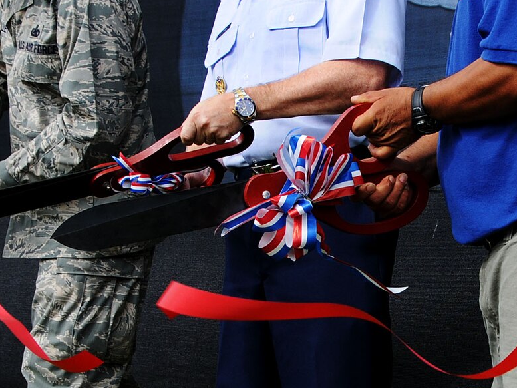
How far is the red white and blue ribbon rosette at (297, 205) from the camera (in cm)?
193.6
